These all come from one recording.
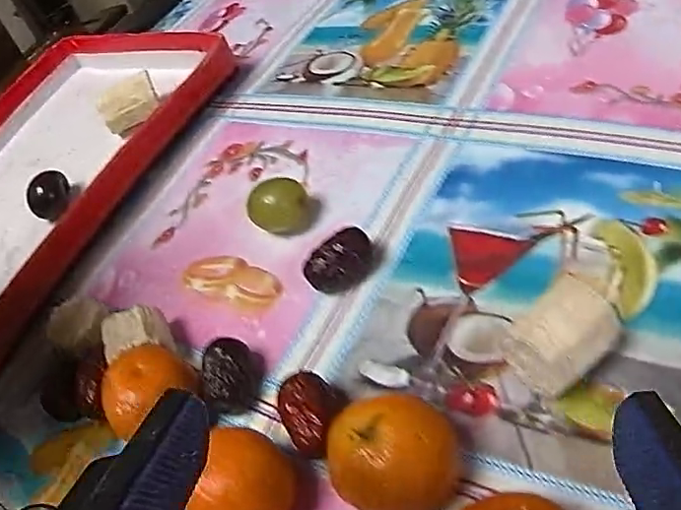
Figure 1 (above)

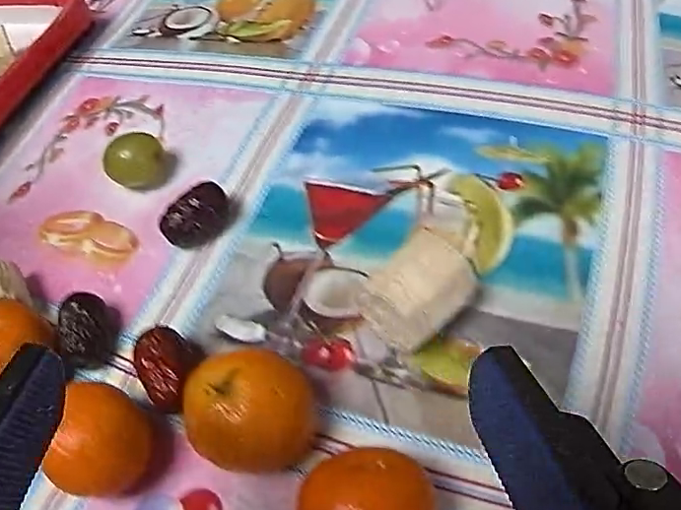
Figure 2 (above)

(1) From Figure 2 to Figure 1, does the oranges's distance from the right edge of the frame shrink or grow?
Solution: shrink
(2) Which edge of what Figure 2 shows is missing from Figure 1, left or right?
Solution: right
